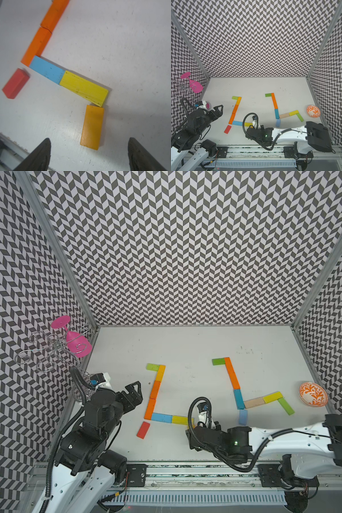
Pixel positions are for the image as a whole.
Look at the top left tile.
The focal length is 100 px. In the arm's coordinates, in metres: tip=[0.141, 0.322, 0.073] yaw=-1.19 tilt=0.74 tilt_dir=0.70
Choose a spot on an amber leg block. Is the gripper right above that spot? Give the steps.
Amber leg block: at (92, 127)
Going straight down, the gripper lands at: (96, 133)
Error right in the image ≈ -0.005 m
Error up in the image ≈ 0.009 m
Image right, in the arm's axes = (cos(yaw), sin(yaw)) = (cos(-1.19), sin(-1.19)) = (0.372, -0.928)
Image up, in the arm's axes = (-sin(yaw), cos(yaw)) = (0.928, 0.372)
Move = error right × image right + error up × image up = -0.005 × (0.372, -0.928) + 0.009 × (0.928, 0.372) = (0.006, 0.008) m
Target = tip + move = (0.141, 0.322) + (0.006, 0.008) = (0.147, 0.330) m
Length of the move = √(0.006² + 0.008²) = 0.010 m
Lined up (within 0.02 m)? 0.010 < 0.02, so yes
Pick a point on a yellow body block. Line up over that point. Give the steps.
Yellow body block: at (83, 88)
Going straight down, the gripper lands at: (96, 133)
Error right in the image ≈ -0.019 m
Error up in the image ≈ 0.067 m
Image right, in the arm's axes = (cos(yaw), sin(yaw)) = (cos(-1.19), sin(-1.19)) = (0.372, -0.928)
Image up, in the arm's axes = (-sin(yaw), cos(yaw)) = (0.928, 0.372)
Move = error right × image right + error up × image up = -0.019 × (0.372, -0.928) + 0.067 × (0.928, 0.372) = (0.055, 0.043) m
Target = tip + move = (0.141, 0.322) + (0.055, 0.043) = (0.196, 0.365) m
Length of the move = √(0.055² + 0.043²) = 0.070 m
Lined up already (within 0.02 m)? 0.070 ≥ 0.02, so no
